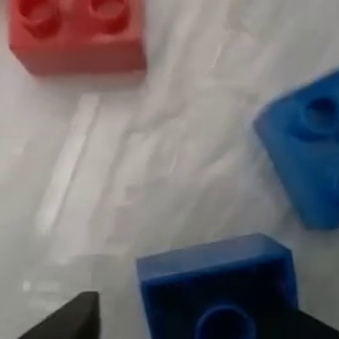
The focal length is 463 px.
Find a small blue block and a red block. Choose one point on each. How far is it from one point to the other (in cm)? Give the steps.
Small blue block: pixel (217, 322), depth ~ 10.0 cm
Red block: pixel (79, 23), depth ~ 10.5 cm
Difference in the image plane ~ 7.4 cm
Depth difference = 10.5 - 10.0 = 0.5 cm
Total distance = sqrt(difference in the image plane**2 + depth difference**2) = sqrt(7.4**2 + 0.5**2) = 7.4 cm
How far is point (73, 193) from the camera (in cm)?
12.9
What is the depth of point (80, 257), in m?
0.129
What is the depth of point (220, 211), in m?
0.126
